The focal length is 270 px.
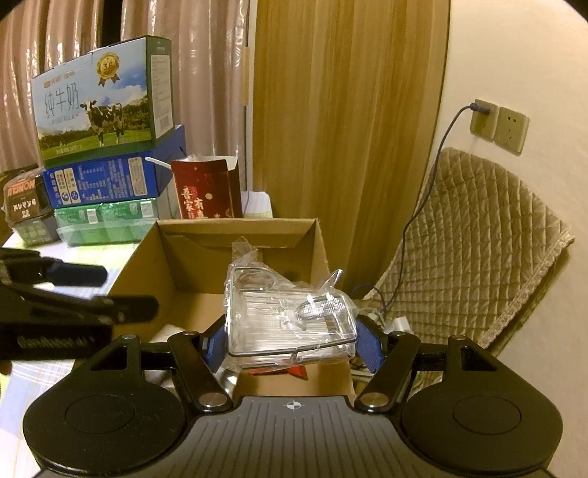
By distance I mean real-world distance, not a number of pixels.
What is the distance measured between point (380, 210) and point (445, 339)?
1.367 ft

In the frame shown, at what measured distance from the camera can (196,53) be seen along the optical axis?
1027 millimetres

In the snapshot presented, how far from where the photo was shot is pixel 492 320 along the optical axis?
0.409 m

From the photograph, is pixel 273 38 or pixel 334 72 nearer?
pixel 273 38

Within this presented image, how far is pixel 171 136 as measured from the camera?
46.9cm

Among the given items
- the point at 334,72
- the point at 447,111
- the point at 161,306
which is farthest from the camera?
the point at 447,111

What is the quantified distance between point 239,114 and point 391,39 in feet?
3.013

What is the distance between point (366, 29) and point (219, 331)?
0.687m

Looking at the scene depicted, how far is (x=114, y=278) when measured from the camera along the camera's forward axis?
0.408m

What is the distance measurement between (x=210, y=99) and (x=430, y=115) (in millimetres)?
1063

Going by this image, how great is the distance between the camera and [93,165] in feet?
1.257

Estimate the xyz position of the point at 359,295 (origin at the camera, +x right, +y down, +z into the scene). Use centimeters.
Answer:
(24.2, 14.8, 97.8)

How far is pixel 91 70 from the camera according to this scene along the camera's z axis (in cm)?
27.6

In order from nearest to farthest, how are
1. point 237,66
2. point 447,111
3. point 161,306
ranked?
1. point 161,306
2. point 447,111
3. point 237,66

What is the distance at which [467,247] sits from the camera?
0.505m

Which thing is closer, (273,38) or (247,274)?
(247,274)

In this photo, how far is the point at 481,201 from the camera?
0.463 m

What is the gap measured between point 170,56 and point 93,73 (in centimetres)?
14.7

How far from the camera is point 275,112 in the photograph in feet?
1.865

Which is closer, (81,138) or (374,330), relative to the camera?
(374,330)

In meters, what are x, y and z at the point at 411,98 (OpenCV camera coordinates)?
(0.305, -0.402, 0.583)

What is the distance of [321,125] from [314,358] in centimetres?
60.3

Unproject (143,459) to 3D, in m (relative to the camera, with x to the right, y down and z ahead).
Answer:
(-0.027, 0.038, 0.034)
